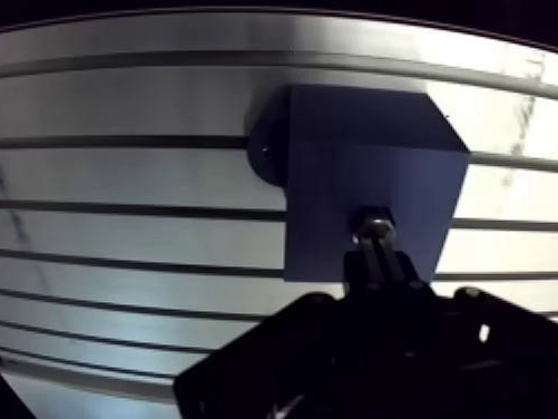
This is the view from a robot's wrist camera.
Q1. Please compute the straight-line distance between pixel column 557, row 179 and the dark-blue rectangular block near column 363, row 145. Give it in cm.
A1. Approximately 17.4 cm.

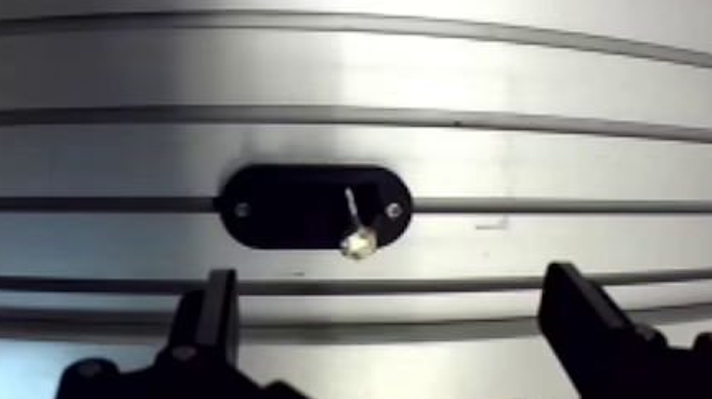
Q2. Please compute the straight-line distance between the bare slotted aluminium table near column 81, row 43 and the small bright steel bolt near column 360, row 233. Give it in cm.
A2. Approximately 17.5 cm.

